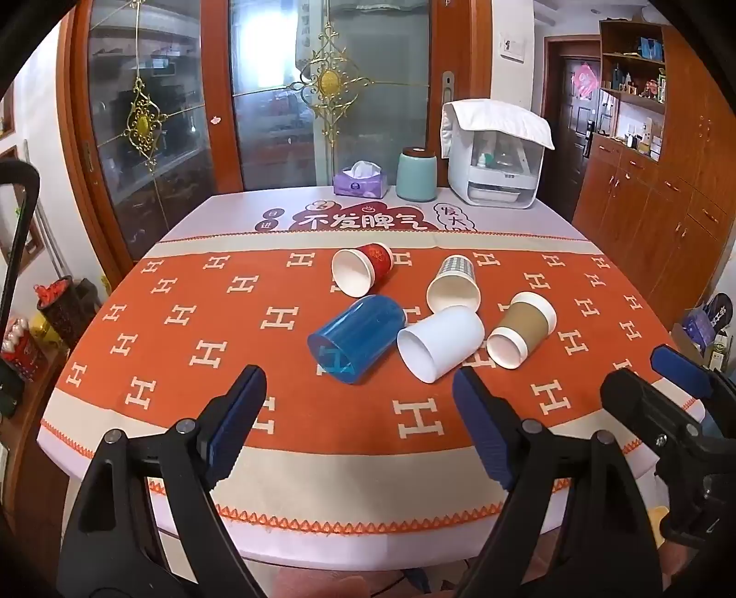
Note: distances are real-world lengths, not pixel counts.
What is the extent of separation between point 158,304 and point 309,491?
407 millimetres

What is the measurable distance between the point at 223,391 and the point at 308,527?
0.609 ft

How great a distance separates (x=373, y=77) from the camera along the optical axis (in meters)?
0.68

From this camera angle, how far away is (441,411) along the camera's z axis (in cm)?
28.1

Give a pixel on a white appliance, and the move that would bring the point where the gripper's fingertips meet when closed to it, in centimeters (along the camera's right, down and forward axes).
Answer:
(499, 161), offset (38.5, -38.6, 53.1)

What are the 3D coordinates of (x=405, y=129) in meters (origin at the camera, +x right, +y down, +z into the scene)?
(0.142, -0.508, 0.797)

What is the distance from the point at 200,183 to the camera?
90.7 centimetres

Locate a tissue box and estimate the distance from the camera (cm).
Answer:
(359, 182), 74.1 cm

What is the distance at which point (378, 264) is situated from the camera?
41.7 cm

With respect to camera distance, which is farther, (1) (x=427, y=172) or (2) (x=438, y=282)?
(1) (x=427, y=172)

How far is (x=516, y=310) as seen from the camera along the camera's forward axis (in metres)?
0.32

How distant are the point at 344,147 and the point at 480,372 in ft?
2.58

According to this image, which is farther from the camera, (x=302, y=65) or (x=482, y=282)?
(x=302, y=65)

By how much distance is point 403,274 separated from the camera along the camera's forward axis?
477 millimetres

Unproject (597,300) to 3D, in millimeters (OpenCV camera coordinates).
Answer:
(467, 24, 413)

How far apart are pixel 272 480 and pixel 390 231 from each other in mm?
518

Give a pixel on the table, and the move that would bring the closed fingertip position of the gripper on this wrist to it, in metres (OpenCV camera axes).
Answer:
[193, 216], offset (-0.492, -0.245, 0.579)

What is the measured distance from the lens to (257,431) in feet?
0.85

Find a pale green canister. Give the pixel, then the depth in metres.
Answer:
(416, 175), 0.701 metres

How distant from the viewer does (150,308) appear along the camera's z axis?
40.2cm

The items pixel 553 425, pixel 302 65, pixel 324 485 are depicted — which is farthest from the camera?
pixel 302 65

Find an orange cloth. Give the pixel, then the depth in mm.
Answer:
[184, 331], 366 mm
